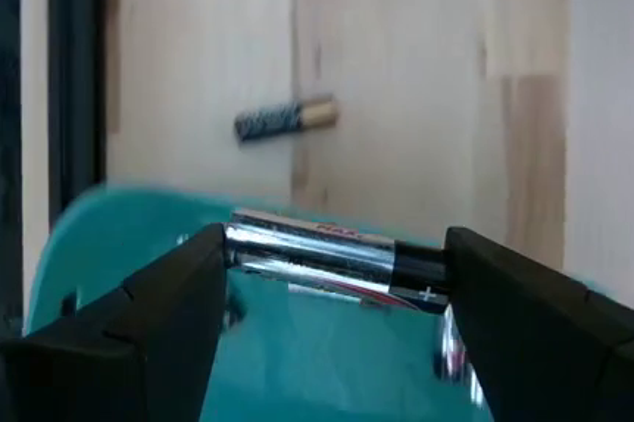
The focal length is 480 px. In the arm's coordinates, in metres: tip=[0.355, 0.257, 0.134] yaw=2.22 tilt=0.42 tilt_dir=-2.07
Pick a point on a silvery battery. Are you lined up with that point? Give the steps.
Silvery battery: pixel (318, 246)
Where the gripper would land: (337, 245)
Gap right in the image ≈ -0.002 m
Gap up in the image ≈ 0.002 m
Image right, in the arm's axes = (cos(yaw), sin(yaw)) = (cos(2.22), sin(2.22)) = (-0.605, 0.797)
Image up, in the arm's axes = (-sin(yaw), cos(yaw)) = (-0.797, -0.605)
Move = gap right × image right + gap up × image up = -0.002 × (-0.605, 0.797) + 0.002 × (-0.797, -0.605) = (0.000, -0.003) m
New position = tip + move = (0.355, 0.257) + (0.000, -0.003) = (0.355, 0.254) m
Length of the move = √(0.000² + (-0.003)²) = 0.003 m
Lined up (within 0.02 m)? 0.003 < 0.02, so yes
